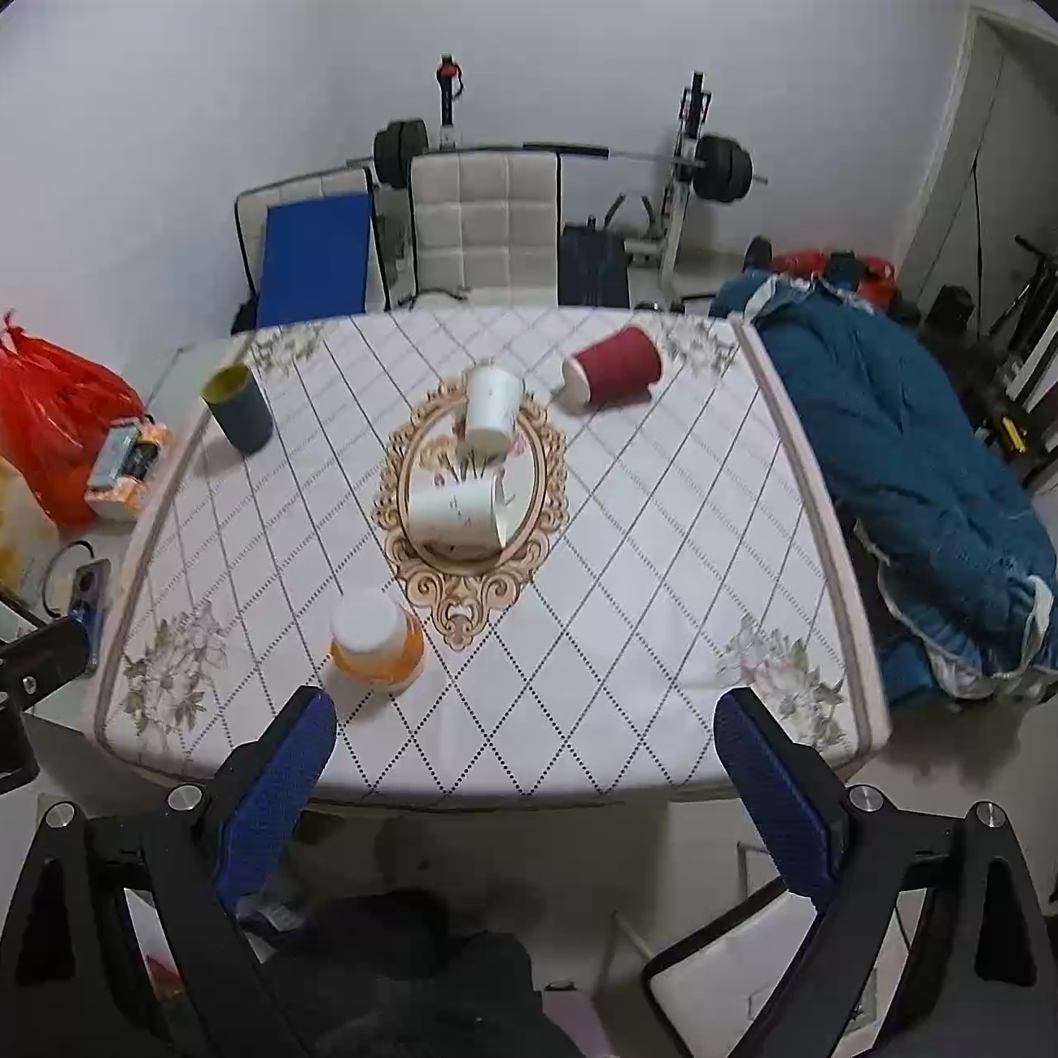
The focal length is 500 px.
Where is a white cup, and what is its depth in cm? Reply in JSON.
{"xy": [491, 408], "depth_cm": 54.1}
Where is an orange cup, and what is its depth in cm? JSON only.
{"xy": [374, 640], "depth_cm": 37.2}
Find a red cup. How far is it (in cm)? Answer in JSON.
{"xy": [613, 365], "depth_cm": 57.7}
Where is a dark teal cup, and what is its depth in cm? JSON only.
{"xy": [238, 408], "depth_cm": 51.6}
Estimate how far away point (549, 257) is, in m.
1.21
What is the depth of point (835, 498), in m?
1.25
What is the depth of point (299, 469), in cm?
57.0
